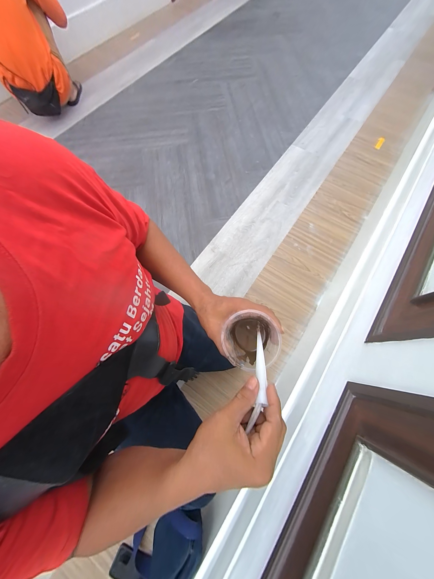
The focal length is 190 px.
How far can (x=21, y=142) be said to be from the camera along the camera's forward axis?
17.0 centimetres

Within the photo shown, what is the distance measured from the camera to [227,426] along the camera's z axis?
0.220m

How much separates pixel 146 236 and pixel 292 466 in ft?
1.988

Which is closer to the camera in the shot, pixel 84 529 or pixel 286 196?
pixel 84 529

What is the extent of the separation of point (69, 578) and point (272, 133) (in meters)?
2.253

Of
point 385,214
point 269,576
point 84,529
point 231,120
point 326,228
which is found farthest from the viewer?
point 231,120

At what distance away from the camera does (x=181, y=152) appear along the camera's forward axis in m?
1.253

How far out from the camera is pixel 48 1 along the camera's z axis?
1.000 meters

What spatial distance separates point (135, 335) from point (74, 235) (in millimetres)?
152

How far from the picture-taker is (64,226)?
0.614 ft

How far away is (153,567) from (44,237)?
96.1cm

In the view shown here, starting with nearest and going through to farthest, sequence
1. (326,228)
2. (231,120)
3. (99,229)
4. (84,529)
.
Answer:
1. (99,229)
2. (84,529)
3. (326,228)
4. (231,120)

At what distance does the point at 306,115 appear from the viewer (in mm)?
1316

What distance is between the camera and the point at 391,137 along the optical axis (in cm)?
119.7

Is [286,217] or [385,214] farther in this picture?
[286,217]

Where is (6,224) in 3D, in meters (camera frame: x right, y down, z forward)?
(-0.169, -0.052, 0.156)

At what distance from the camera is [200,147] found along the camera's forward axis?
4.015 ft

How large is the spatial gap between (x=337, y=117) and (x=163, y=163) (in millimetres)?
1188

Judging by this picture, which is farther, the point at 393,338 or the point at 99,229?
the point at 393,338

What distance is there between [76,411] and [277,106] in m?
1.880

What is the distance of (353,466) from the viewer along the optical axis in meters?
0.304

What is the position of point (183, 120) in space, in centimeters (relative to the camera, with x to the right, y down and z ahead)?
(-23.0, -114.8, 132.1)

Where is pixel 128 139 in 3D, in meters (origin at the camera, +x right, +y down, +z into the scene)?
(-0.572, -0.975, 1.259)
